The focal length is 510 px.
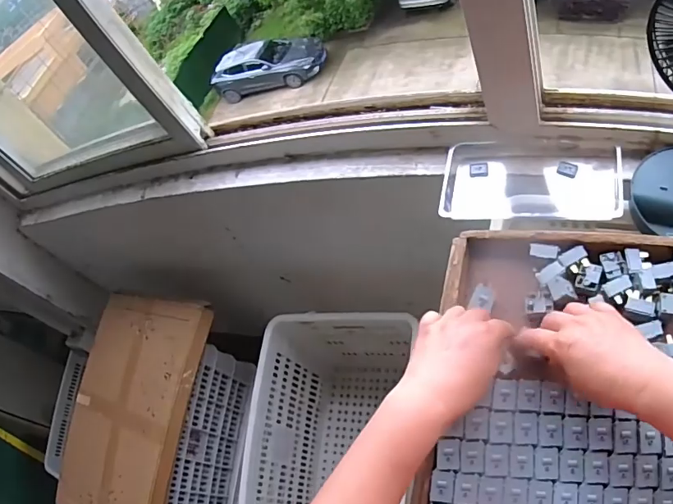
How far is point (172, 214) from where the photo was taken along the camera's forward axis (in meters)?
1.328

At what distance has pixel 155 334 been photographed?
48.98 inches

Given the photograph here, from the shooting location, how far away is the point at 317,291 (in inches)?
50.15

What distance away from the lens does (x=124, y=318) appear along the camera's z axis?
52.37 inches

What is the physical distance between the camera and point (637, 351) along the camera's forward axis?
0.323 meters

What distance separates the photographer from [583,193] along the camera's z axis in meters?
0.627

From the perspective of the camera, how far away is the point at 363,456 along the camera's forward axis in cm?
35.4

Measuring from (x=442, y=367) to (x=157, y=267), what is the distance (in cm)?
124.6

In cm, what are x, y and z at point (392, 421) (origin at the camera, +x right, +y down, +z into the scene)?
(4.1, 12.9, 37.0)

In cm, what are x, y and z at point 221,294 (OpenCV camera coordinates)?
(-33.3, 10.9, 142.8)

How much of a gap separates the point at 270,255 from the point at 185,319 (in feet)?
0.867

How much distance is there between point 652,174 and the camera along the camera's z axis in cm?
55.1

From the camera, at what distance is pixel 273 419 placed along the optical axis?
1101 millimetres

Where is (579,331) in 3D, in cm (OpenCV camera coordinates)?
(19.4, 6.2, 37.0)
